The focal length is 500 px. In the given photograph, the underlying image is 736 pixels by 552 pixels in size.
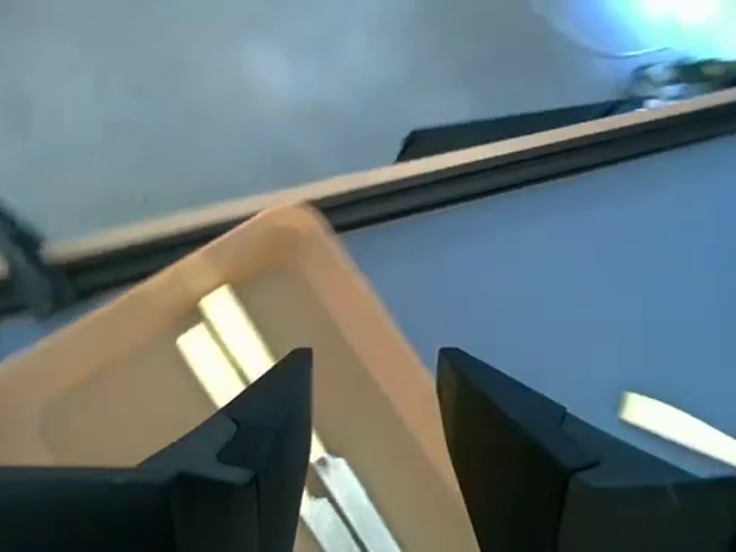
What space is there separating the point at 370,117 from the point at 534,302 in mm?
1102

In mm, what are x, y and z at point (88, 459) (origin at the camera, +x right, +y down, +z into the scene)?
(-151, 99, 253)

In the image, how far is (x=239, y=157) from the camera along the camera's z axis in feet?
4.026

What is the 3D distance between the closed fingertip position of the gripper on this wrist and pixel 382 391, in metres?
0.189

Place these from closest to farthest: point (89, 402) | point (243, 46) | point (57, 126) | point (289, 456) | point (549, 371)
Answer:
point (289, 456) < point (89, 402) < point (549, 371) < point (57, 126) < point (243, 46)

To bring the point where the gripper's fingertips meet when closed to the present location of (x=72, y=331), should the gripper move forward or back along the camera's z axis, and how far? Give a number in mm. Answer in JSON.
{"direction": "forward", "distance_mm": 105}

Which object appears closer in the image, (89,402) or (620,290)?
(89,402)

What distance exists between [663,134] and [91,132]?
4.001 feet

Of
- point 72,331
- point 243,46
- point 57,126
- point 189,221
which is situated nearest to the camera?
point 72,331

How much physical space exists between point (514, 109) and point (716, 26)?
835 mm

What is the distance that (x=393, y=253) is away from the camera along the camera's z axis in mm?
321

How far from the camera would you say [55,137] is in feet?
3.757

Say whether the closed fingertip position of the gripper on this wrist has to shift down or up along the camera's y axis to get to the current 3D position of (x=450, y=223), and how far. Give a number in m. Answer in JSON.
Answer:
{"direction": "up", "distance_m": 0.055}

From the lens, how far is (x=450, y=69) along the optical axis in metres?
1.432

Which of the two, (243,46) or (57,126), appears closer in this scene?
(57,126)

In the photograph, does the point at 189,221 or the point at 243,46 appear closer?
the point at 189,221

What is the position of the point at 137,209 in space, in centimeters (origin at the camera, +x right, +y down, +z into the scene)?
(-54.9, -15.9, 113.6)

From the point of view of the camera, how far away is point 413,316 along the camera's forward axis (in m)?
0.312

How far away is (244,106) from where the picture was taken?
4.172ft

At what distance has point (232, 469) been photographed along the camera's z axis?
0.179 ft

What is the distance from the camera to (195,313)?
28.3 cm

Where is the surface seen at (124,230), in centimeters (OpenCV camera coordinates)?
(-14.6, -2.7, 28.7)

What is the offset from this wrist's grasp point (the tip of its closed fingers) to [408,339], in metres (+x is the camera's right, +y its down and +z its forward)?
(0.023, 0.019, 0.197)

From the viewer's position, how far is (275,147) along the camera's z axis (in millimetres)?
1253

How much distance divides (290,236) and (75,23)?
1.372m

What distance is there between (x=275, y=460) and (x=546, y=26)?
1.770 metres

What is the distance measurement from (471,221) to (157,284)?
20.6cm
